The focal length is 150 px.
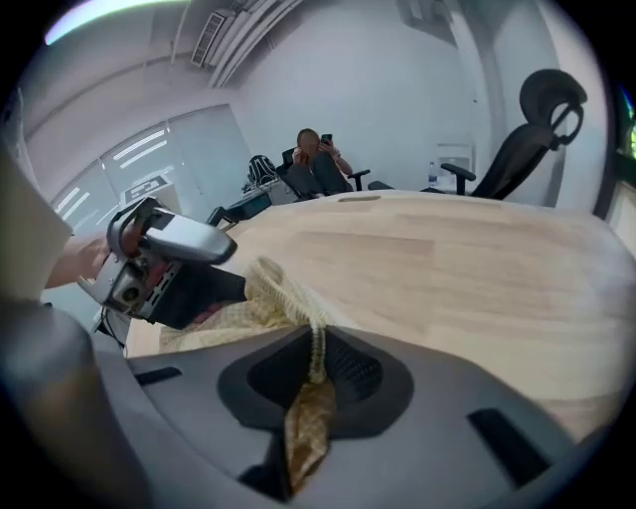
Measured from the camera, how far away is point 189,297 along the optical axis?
0.378ft

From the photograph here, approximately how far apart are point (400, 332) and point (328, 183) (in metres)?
1.080

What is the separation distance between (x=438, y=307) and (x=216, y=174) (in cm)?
279.6

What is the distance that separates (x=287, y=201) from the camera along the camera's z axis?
2.191 metres

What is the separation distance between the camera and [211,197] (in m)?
1.964

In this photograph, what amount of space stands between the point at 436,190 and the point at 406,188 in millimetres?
663

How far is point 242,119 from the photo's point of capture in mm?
1894

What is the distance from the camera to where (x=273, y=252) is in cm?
27.1

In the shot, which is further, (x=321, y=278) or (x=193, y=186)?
(x=193, y=186)

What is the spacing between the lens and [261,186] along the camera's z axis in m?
1.917

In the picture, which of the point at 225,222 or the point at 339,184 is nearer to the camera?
the point at 225,222

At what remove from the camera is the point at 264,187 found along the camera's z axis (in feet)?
6.346

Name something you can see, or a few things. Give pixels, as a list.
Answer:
- pants (267, 293)

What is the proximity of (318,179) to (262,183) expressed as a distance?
124.9 cm

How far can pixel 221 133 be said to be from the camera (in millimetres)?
1810

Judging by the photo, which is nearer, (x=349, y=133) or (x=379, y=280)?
(x=379, y=280)

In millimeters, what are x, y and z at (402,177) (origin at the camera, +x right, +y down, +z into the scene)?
(900, -778, 1359)

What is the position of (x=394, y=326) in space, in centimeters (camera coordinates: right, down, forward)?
(5.7, 5.7, 9.8)
